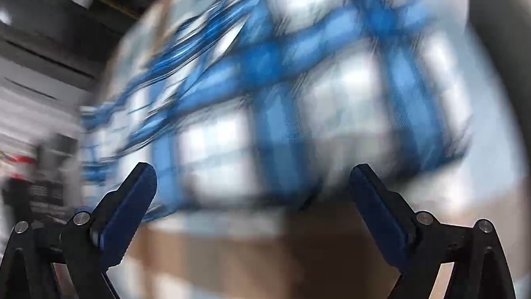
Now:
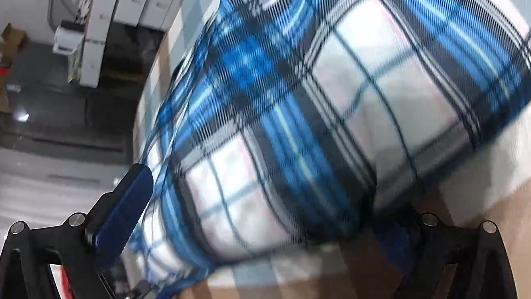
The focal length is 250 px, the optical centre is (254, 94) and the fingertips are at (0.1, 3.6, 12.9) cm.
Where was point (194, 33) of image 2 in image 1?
out of view
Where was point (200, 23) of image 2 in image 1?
out of view
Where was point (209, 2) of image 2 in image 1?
out of view
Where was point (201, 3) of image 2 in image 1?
out of view
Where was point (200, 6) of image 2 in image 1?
out of view
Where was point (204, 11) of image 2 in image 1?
out of view
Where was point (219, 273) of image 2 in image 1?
[177, 215]
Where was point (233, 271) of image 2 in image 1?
[188, 215]
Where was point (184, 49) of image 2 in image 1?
[189, 8]
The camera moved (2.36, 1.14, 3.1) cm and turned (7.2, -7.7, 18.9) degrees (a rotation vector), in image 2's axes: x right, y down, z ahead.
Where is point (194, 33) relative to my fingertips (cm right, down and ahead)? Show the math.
In image 1: out of view, so can't triangulate
Estimated depth: about 32.6 cm
Right of the camera: about -8.2 cm
Down from the camera: about -8.3 cm
Offset = (right, down, depth) - fingertips = (-8.2, -8.3, 32.6) - (0.1, 3.6, 12.9) = (-8.3, -11.9, 19.7) cm
Would closing now pinch that exact spot? no
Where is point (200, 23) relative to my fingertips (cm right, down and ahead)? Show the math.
In image 1: out of view, so can't triangulate
Estimated depth: about 31.4 cm
Right of the camera: about -7.1 cm
Down from the camera: about -9.4 cm
Offset = (right, down, depth) - fingertips = (-7.1, -9.4, 31.4) - (0.1, 3.6, 12.9) = (-7.2, -13.0, 18.5) cm
Would closing now pinch that exact spot? no
